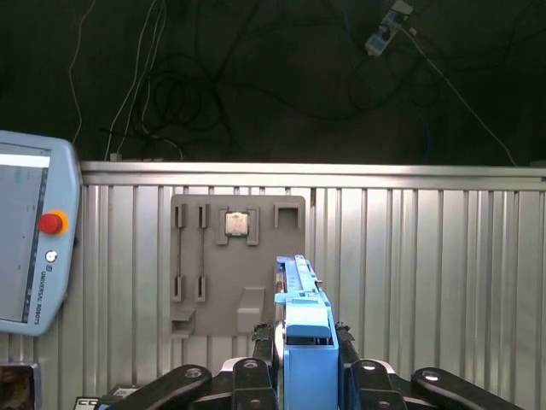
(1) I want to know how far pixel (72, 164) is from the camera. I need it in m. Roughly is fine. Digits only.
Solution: 0.49
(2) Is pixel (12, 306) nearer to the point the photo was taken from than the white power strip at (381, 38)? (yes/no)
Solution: Yes
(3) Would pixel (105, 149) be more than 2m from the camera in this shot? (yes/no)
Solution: No
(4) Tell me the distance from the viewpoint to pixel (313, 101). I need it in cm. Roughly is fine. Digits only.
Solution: 136
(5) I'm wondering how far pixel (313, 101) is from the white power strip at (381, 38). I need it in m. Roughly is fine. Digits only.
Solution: 0.37
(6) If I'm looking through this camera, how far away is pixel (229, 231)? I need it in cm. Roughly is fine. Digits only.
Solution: 51
